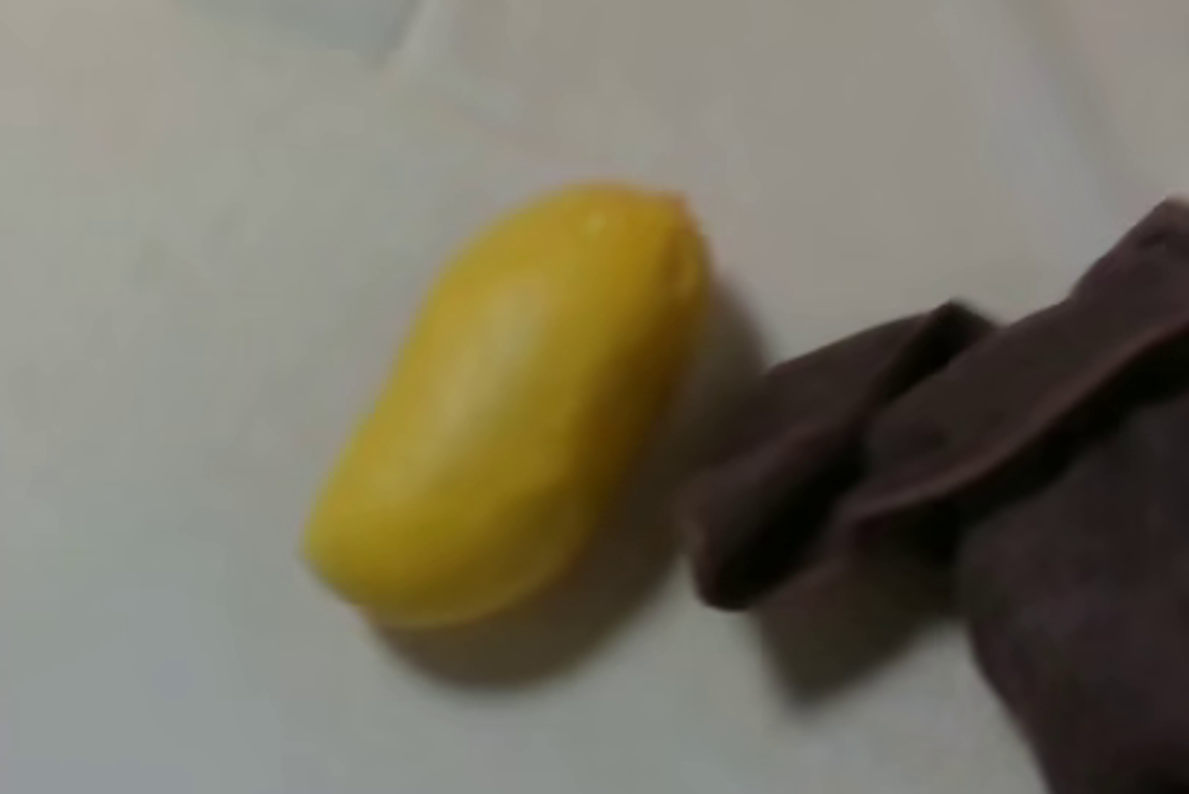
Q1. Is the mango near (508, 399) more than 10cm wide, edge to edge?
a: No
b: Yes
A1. a: No

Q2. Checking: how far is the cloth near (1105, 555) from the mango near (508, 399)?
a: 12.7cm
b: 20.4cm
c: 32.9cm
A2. a: 12.7cm

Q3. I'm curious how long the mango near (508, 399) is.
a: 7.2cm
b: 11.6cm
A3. b: 11.6cm

